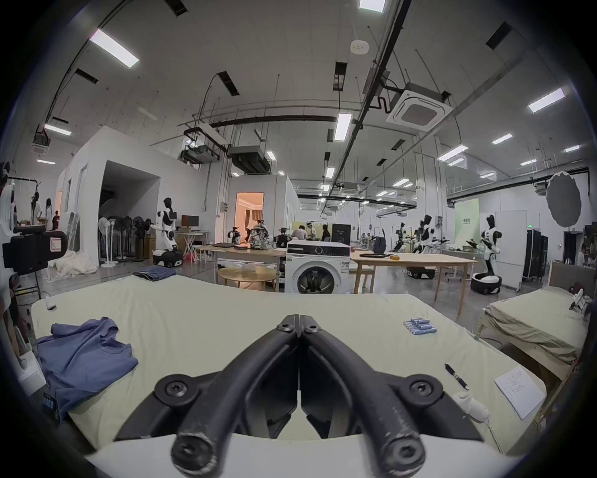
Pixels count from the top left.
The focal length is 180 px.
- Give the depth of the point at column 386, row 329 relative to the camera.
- That's 643 mm.
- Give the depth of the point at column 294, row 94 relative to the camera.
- That's 4363 mm.
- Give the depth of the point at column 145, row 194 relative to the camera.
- That's 3967 mm.
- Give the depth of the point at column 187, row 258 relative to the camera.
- That's 4324 mm.
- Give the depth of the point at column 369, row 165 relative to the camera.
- That's 8576 mm.
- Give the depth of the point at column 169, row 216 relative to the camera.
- That's 3295 mm.
